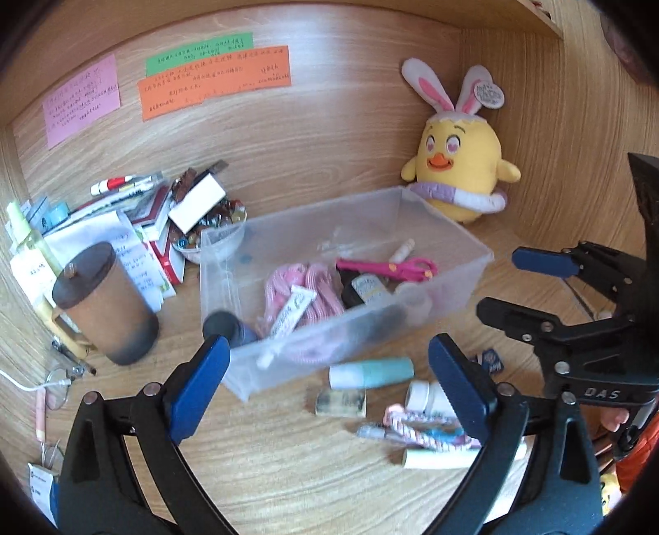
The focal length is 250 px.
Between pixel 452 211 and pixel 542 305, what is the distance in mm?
188

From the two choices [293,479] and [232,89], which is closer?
[293,479]

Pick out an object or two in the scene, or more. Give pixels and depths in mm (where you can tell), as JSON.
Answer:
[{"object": "notes", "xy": [214, 78], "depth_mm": 234}, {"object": "braided cord", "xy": [417, 433]}, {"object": "bench", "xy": [288, 452], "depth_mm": 154}]

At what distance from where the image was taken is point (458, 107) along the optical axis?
308 mm

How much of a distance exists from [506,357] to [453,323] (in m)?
0.071

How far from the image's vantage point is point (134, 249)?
0.221m

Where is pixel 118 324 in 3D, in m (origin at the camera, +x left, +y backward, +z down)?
(0.203, -0.176, 0.057)

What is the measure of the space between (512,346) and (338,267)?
20.9cm

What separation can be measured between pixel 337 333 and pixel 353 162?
12.16 inches

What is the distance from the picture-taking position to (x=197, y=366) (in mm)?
80

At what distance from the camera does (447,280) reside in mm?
191

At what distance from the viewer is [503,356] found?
19.8 cm

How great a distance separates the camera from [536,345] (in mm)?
92

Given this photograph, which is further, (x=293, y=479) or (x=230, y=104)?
(x=230, y=104)

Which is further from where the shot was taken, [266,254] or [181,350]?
[266,254]

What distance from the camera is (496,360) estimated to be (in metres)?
0.190

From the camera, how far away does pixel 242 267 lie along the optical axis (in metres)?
0.293

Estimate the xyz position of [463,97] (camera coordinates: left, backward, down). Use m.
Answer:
(-0.217, -0.300, -0.273)
